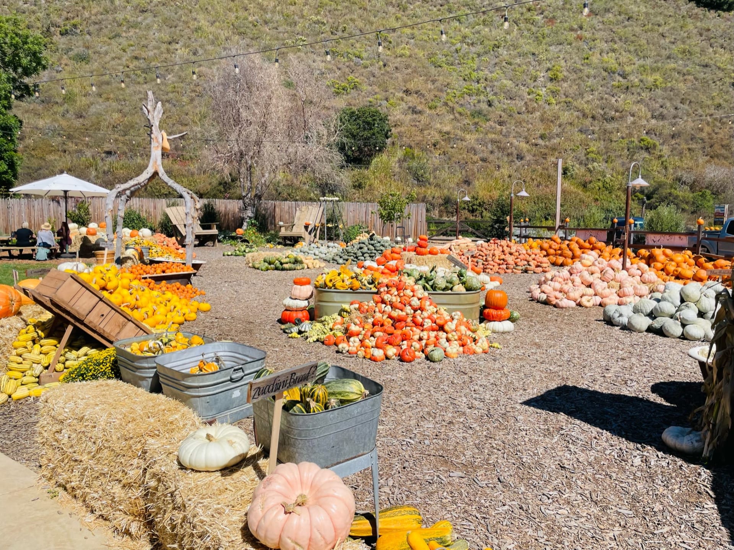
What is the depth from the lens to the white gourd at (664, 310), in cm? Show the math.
Edges: (652, 309), (676, 309)
Real size across the line of sight ≈ 36.4 cm
Apparent size = 676 - 652 = 24 px
Focal length ≈ 530 px
Distance from the camera = focal length · real size / apparent size = 530 · 36.4 / 24 = 803.8 cm
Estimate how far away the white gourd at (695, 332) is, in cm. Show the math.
Edges: (682, 332), (705, 332)
Real size across the line of sight ≈ 32.1 cm
Apparent size = 705 - 682 = 23 px
Distance from the camera = focal length · real size / apparent size = 530 · 32.1 / 23 = 739.7 cm
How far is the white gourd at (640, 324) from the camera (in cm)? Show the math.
Edges: (627, 322), (651, 322)
Real size across the line of sight ≈ 36.9 cm
Apparent size = 651 - 627 = 24 px
Distance from the camera = focal length · real size / apparent size = 530 · 36.9 / 24 = 814.9 cm
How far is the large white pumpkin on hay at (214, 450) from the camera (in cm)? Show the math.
Edges: (178, 459), (248, 438)
Real size across the line of sight ≈ 39.2 cm
Apparent size = √((248 - 178)² + (459 - 438)²) = 73 px
Distance from the camera = focal length · real size / apparent size = 530 · 39.2 / 73 = 284.6 cm
